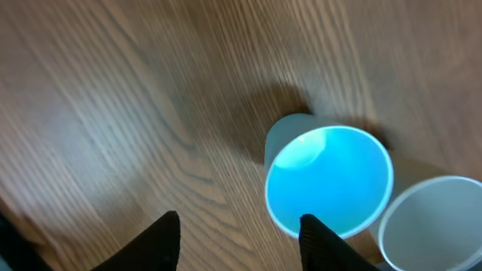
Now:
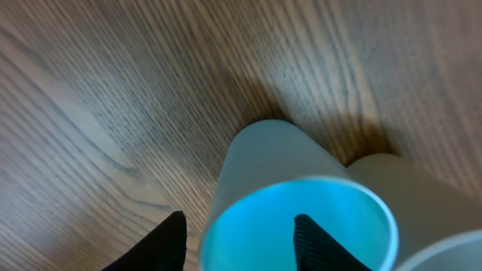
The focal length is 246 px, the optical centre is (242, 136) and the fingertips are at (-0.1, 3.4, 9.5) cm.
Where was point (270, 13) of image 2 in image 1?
[308, 39]
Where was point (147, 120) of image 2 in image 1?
[209, 107]
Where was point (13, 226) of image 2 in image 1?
[83, 186]
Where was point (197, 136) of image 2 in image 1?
[245, 123]
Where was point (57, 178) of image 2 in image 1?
[130, 148]
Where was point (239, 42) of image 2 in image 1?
[284, 57]
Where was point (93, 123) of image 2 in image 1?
[169, 105]
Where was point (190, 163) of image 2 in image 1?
[236, 145]
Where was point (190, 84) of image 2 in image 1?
[246, 82]
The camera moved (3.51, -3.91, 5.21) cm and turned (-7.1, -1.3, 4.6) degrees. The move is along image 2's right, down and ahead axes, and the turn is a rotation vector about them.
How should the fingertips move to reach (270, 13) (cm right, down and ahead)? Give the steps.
Same point in image 1: (308, 39)
Lens distortion: small
Without the rotation = (308, 39) rotated by (7.1, 1.3, -4.6) degrees = (308, -5)
Disparity in x = 308 - 270 = 38 px
Pixels from centre = 308 - 242 = 66 px
Depth = (focal length · move right - pixels from centre · move ahead) / disparity = (246 · 3.51 - 66 · 5.21) / 38 = (863.46 - 343.86) / 38 = 519.6 / 38 = 13.7 cm
Right of the camera = (x - centre x) · depth / focal length = (270 - 242) · 13.7 / 246 = 1.6 cm
Down from the camera = (y - centre y) · depth / focal length = (13 - 136) · 13.7 / 246 = -6.8 cm
Offset = (right, down, depth) - fingertips = (1.6, -6.8, 13.7) - (-0.1, 3.4, 9.5) = (1.7, -10.2, 4.2) cm
Would the fingertips close on that exact spot? no
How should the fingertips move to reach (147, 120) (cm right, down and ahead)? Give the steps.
Same point in image 1: (209, 107)
Lens distortion: small
Without the rotation = (209, 107) rotated by (7.1, 1.3, -4.6) degrees = (211, 78)
Disparity in x = 211 - 147 = 64 px
Pixels from centre = 211 - 242 = -31 px
Depth = (focal length · move right - pixels from centre · move ahead) / disparity = (246 · 3.51 - (-31) · 5.21) / 64 = (863.46 - (-161.51)) / 64 = 1024.97 / 64 = 16.0 cm
Right of the camera = (x - centre x) · depth / focal length = (147 - 242) · 16.0 / 246 = -6.2 cm
Down from the camera = (y - centre y) · depth / focal length = (120 - 136) · 16.0 / 246 = -1.0 cm
Offset = (right, down, depth) - fingertips = (-6.2, -1.0, 16.0) - (-0.1, 3.4, 9.5) = (-6.1, -4.4, 6.5) cm
Would the fingertips close on that exact spot? no
